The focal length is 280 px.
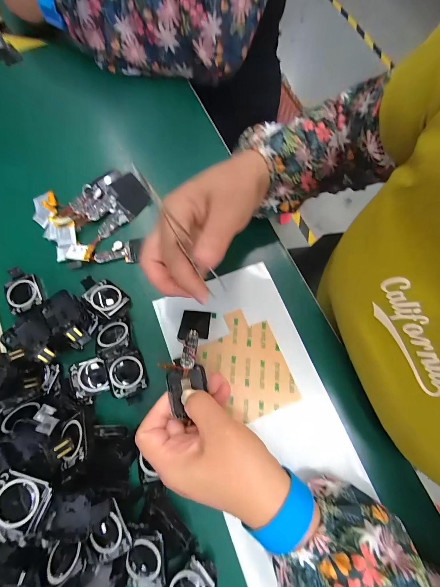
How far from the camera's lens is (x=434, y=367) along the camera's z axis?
0.604 feet

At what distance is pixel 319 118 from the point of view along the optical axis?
29.4 cm

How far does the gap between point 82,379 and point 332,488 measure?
8.86 inches

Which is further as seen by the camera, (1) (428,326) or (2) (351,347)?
(2) (351,347)

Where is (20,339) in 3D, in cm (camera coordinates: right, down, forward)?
(-18.6, 4.3, 25.6)

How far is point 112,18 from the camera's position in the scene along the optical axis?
0.340m

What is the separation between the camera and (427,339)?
0.615 ft

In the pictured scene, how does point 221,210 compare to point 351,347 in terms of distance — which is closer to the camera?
point 221,210

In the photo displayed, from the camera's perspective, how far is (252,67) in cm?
53.1

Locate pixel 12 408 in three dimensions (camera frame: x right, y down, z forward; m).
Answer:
(-0.162, 0.089, 0.214)

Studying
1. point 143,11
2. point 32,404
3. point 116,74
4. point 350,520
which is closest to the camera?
point 350,520

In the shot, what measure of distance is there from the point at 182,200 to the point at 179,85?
0.303m

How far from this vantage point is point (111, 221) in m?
0.306

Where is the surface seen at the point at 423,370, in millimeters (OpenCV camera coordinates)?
(140, 53, 189)

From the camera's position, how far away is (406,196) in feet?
0.638

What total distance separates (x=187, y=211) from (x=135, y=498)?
0.239 metres

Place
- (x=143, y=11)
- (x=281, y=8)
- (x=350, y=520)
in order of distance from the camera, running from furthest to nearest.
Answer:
(x=281, y=8) > (x=143, y=11) > (x=350, y=520)

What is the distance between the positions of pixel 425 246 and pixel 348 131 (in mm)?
153

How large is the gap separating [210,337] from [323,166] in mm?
215

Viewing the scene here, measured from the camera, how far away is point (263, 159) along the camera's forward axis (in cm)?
23.8

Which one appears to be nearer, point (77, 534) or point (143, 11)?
point (77, 534)

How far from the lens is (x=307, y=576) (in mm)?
163
